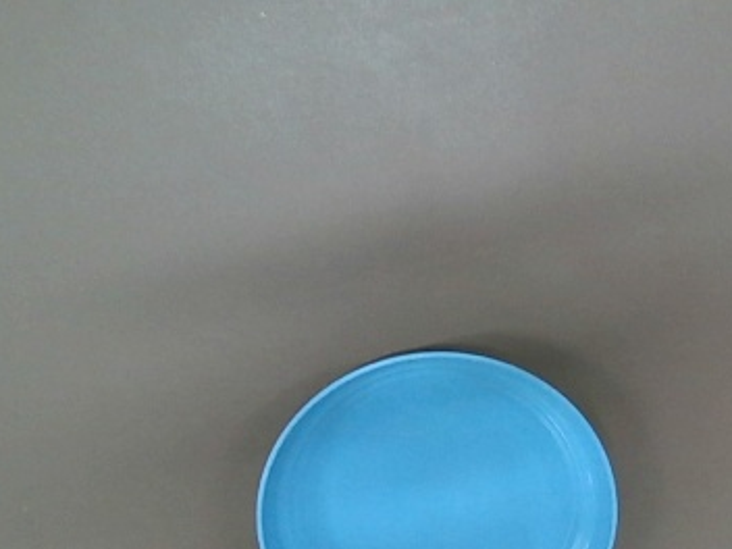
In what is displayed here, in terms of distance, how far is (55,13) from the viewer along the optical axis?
0.419 m

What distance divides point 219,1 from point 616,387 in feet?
0.926

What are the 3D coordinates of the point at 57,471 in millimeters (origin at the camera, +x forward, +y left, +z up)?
(463, 170, -110)

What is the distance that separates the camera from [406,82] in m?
0.413

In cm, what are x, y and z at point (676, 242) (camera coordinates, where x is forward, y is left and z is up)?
(41.7, -16.6, 1.8)

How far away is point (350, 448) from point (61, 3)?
0.851ft

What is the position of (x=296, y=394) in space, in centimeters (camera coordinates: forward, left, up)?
(44.6, 3.7, -6.6)

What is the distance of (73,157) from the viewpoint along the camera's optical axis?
431 mm

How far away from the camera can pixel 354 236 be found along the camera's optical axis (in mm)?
429

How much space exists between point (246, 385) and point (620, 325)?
207mm

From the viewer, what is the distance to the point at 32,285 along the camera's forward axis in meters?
0.445

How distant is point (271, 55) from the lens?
41.5 cm

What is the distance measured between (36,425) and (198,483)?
0.091 m

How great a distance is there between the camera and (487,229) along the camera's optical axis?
0.423 m

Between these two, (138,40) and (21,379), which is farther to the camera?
(21,379)

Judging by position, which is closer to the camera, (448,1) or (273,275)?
(448,1)

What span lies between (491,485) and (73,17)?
31.6 cm

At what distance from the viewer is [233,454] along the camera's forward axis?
1.493ft

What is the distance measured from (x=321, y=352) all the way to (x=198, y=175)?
0.357 ft

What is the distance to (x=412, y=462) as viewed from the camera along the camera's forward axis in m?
0.445

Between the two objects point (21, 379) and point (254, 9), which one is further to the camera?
point (21, 379)
